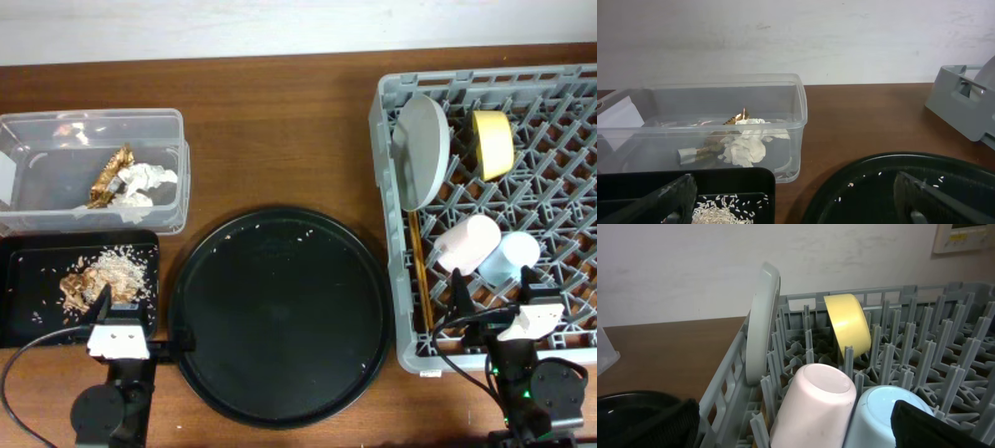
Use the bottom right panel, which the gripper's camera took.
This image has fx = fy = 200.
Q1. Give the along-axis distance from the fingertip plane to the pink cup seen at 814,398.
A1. about 0.062 m

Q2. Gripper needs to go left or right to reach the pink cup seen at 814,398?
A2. right

